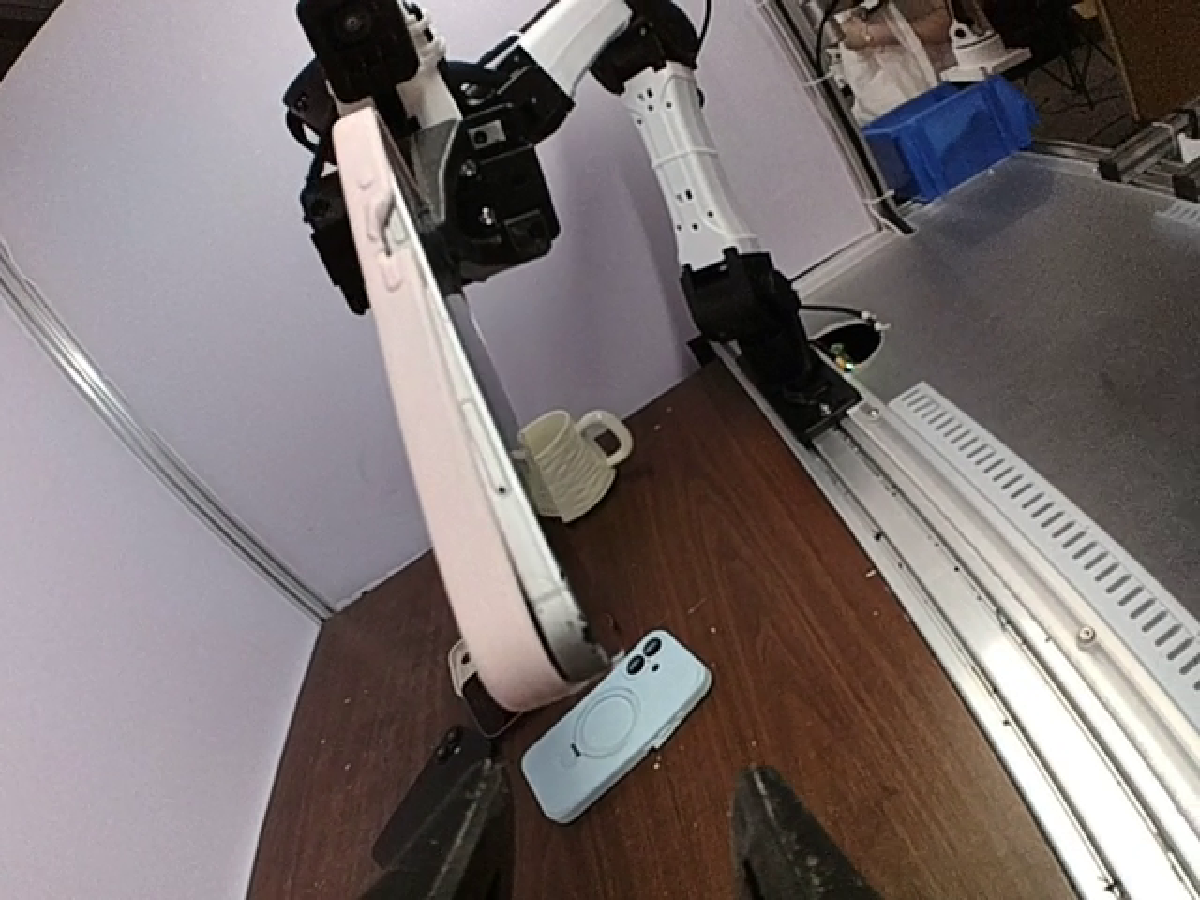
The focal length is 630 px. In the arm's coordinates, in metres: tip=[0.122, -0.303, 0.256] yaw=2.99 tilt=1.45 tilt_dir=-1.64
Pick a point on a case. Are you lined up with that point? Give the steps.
Case: at (465, 450)
Going straight down, the gripper lands: below the picture
Offset right in the picture ≈ 0.001 m
Offset up in the picture ≈ 0.039 m
Picture right, in the arm's axes = (cos(yaw), sin(yaw)) = (cos(2.99), sin(2.99)) = (-0.989, 0.151)
Picture up, in the arm's axes = (-sin(yaw), cos(yaw)) = (-0.151, -0.989)
Move = offset right * picture right + offset up * picture up = 0.001 * (-0.989, 0.151) + 0.039 * (-0.151, -0.989) = (-0.007, -0.038) m
New position = tip + move = (0.122, -0.303) + (-0.007, -0.038) = (0.115, -0.341) m
Length of the move = sqrt((-0.007)^2 + (-0.038)^2) = 0.039 m
Lined up (within 0.02 m)? 0.039 >= 0.02, so no
